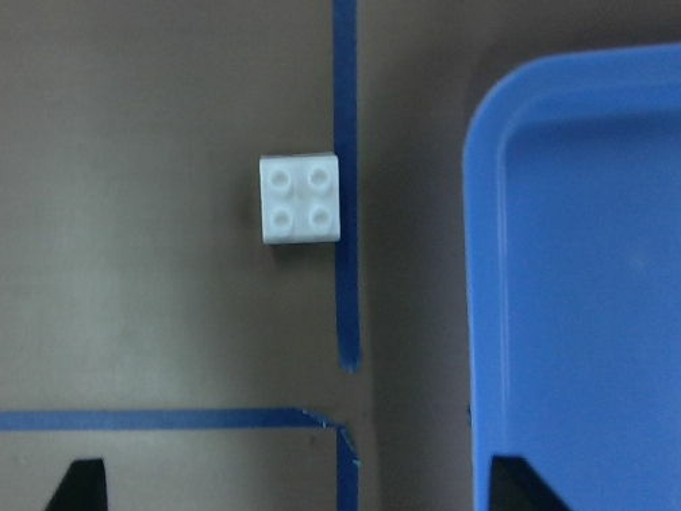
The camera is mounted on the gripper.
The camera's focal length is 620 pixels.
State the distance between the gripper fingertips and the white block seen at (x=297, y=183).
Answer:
128 mm
